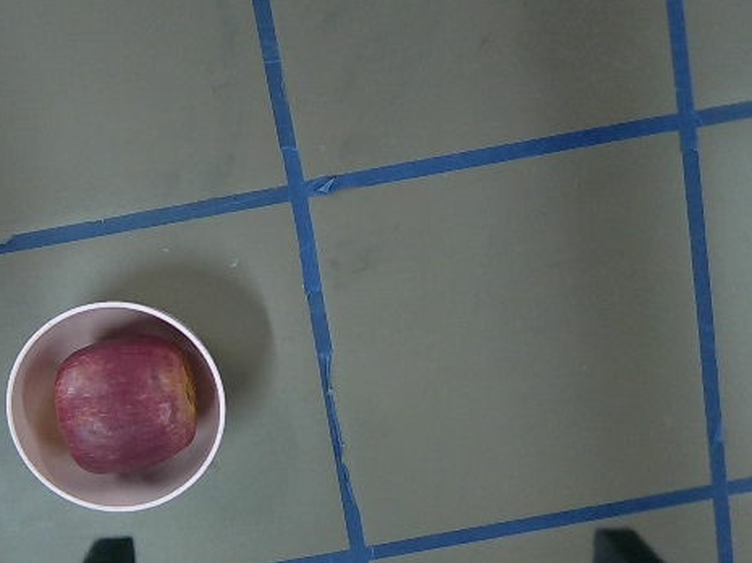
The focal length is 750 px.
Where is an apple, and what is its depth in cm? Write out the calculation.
Position in the image: (126, 395)
Opposite edges: (57, 417), (194, 392)
Size in pixels = √((194 - 57)² + (417 - 392)²) = 139 px
Real size ≈ 7.3 cm
Depth = focal length · real size / size in pixels = 750 · 7.3 / 139 = 39.4 cm
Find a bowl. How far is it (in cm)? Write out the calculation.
Position in the image: (94, 322)
Opposite edges: (7, 406), (223, 406)
Size in pixels = 223 - 7 = 216 px
Real size ≈ 11.8 cm
Depth = focal length · real size / size in pixels = 750 · 11.8 / 216 = 41.0 cm
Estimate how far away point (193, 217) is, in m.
0.449
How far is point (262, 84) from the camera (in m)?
0.437
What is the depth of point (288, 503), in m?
0.479
